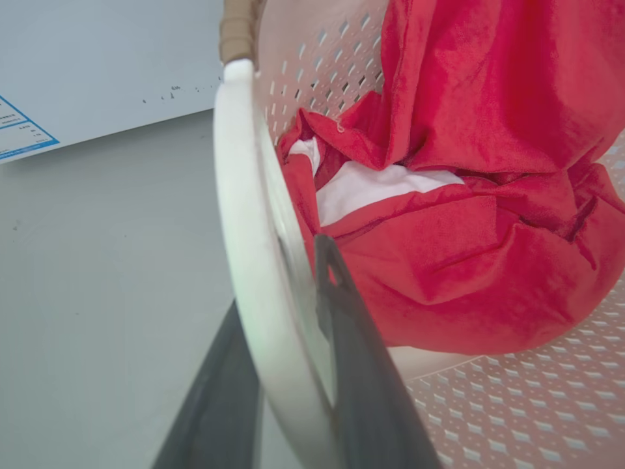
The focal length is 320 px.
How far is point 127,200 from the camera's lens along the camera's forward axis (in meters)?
0.31

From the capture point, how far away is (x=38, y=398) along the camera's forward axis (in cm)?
26.6

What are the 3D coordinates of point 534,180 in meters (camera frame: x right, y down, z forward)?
(0.148, -0.036, 0.209)

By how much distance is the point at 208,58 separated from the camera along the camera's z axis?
25.3cm

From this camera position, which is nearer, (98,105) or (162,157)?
(98,105)

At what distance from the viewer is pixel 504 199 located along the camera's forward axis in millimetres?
210

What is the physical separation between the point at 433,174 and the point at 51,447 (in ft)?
1.24

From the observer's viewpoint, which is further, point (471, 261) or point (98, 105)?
point (98, 105)

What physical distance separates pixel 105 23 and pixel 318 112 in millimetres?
149

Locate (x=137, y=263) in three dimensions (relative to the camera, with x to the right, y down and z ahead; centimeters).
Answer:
(-16.5, 2.7, 29.7)

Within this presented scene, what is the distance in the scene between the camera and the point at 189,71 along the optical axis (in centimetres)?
26.0

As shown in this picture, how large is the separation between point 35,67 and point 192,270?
19.3cm

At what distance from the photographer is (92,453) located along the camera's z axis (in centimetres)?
26.1

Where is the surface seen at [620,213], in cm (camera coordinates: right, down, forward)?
(21.9, -1.5, 22.0)

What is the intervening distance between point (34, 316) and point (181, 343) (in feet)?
0.45

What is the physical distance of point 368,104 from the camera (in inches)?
8.22

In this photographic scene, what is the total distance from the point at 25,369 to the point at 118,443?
107mm

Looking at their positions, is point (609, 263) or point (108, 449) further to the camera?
point (108, 449)

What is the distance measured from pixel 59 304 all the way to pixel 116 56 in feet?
0.73

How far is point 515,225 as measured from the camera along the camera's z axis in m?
0.20

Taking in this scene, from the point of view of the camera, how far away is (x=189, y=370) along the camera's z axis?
0.919 feet
